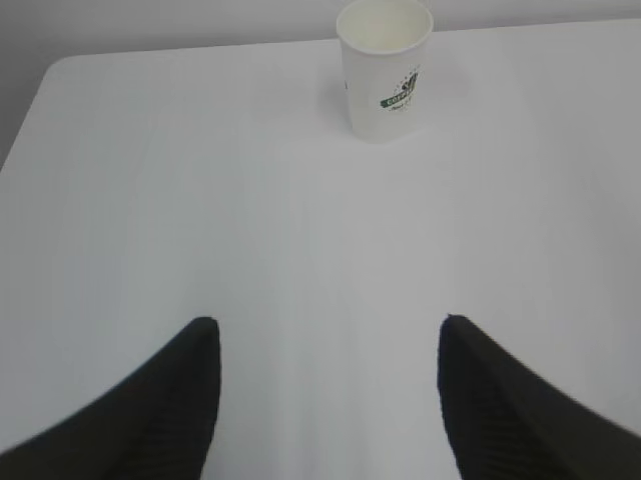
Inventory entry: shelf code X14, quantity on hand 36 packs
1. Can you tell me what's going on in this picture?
A white paper cup stands near the far edge of a plain white tabletop, with the two dark fingers of a gripper reaching in from the bottom.
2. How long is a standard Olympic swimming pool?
An Olympic swimming pool is 50 metres long.
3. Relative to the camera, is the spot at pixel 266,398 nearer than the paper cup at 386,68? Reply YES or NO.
YES
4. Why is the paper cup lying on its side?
It isn't on its side; the cup is standing upright.
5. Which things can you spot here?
A paper cup, a white table and two dark gripper fingers.
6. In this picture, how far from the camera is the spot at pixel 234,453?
About 34.0 cm.
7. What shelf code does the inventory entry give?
X14
